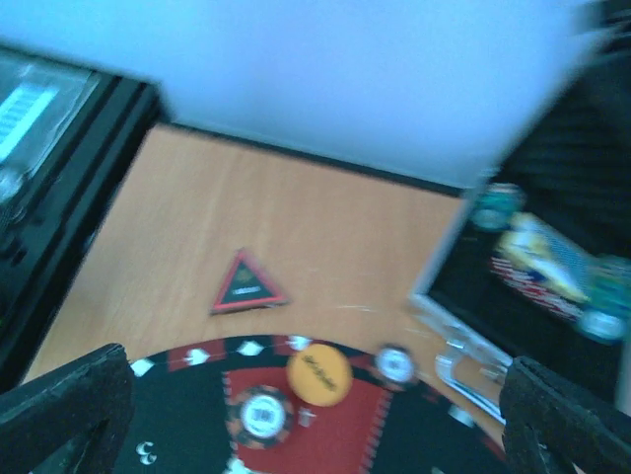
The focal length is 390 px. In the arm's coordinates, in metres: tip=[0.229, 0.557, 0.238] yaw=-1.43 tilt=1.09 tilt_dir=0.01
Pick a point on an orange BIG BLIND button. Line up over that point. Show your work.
Orange BIG BLIND button: at (318, 370)
Going straight down, the gripper lands at: (249, 446)
Offset right in the image ≈ 0.053 m
Offset up in the image ≈ 0.059 m
Image right, in the arm's axes = (cos(yaw), sin(yaw)) = (cos(-1.43), sin(-1.43)) = (0.140, -0.990)
Image up, in the arm's axes = (-sin(yaw), cos(yaw)) = (0.990, 0.140)
Move = offset right · image right + offset up · image up = 0.053 · (0.140, -0.990) + 0.059 · (0.990, 0.140) = (0.066, -0.044) m
New position = tip + move = (0.229, 0.557) + (0.066, -0.044) = (0.295, 0.513) m
Length of the move = √(0.066² + (-0.044)²) = 0.079 m
Lined up before the move (within 0.02 m)? 0.079 ≥ 0.02, so no
